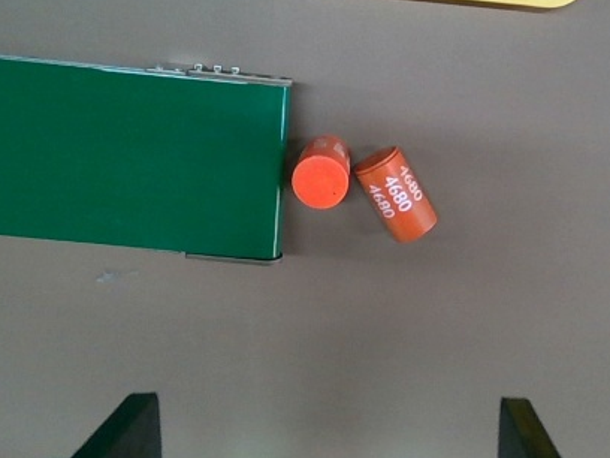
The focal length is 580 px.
From the camera's viewpoint, the farther of point (x=570, y=114) and point (x=235, y=422) is point (x=235, y=422).
The distance of point (x=235, y=422) from point (x=280, y=235) is about 262 millimetres.
By my estimate, point (x=280, y=235) is 514 millimetres from the camera.
Relative to the camera, point (x=307, y=178) sits at a depth of 475 millimetres.
For point (x=242, y=59) versus point (x=501, y=433), closer to the camera is point (x=501, y=433).
